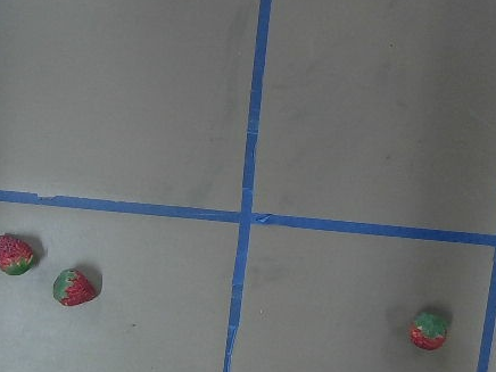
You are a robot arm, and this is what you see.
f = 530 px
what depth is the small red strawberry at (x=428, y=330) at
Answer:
Around 47.4cm.
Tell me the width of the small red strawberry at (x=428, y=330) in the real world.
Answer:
Roughly 3.0cm.
